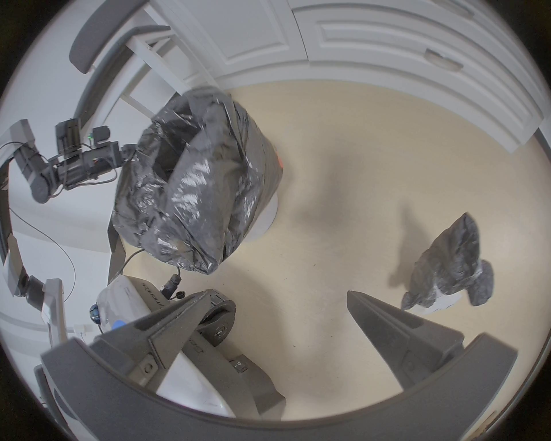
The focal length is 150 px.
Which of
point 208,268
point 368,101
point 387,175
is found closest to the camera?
point 208,268

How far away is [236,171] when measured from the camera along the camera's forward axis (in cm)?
14.3

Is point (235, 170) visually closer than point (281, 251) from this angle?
Yes

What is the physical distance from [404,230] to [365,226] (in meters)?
0.082

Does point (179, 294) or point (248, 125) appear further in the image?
point (179, 294)

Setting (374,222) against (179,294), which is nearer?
(374,222)

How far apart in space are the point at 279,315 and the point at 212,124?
34.8 cm

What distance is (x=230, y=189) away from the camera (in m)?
0.141

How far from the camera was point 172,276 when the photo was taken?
0.305 meters

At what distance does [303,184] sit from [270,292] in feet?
0.836

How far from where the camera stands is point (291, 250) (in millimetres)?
314

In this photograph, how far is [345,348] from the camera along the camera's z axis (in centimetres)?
22.5

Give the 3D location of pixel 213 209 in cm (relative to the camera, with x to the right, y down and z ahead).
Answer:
(-5.4, -1.1, 12.6)

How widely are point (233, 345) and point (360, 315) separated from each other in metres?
0.392

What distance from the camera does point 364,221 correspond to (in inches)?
10.64

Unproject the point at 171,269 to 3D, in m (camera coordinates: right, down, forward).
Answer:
(-0.362, 0.169, 0.443)

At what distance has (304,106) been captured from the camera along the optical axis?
15.29 inches

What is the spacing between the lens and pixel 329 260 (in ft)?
0.919

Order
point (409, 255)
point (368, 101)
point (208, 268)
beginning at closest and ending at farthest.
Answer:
point (208, 268) → point (409, 255) → point (368, 101)

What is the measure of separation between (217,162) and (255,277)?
278 mm

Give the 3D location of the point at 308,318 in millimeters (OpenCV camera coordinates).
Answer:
(68, 200, 268)

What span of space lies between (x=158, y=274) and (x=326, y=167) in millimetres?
678

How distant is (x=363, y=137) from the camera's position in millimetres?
303
